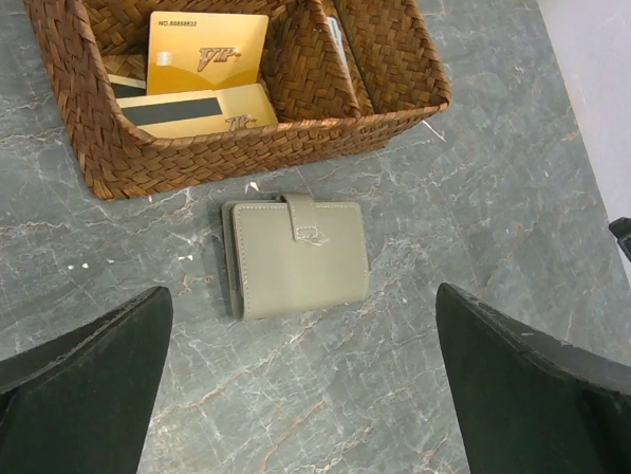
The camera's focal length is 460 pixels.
1. What distance is point (567, 242) from the camera at? I need it in mm. No need to be exact.
Somewhere near 577 mm.
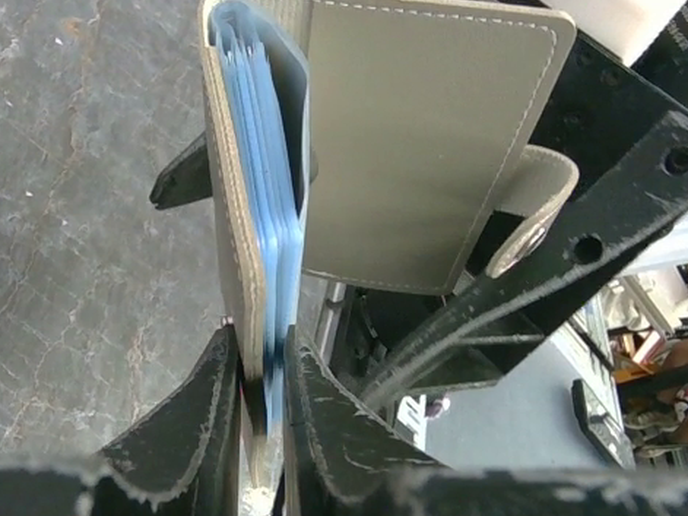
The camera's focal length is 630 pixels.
2. What distance is point (400, 85) from the camera at? I need it in mm. No need to be exact.
Somewhere near 156 mm.
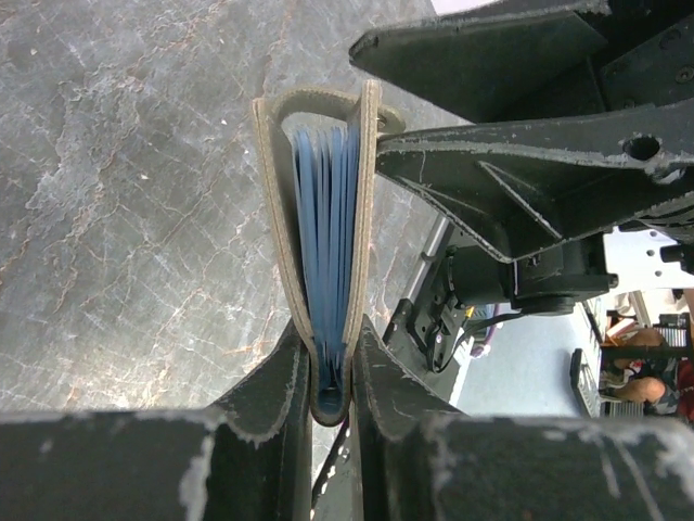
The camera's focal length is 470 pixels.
3. What distance is point (653, 52) from the camera at? I need it in mm. No need to be exact.
Somewhere near 162 mm.
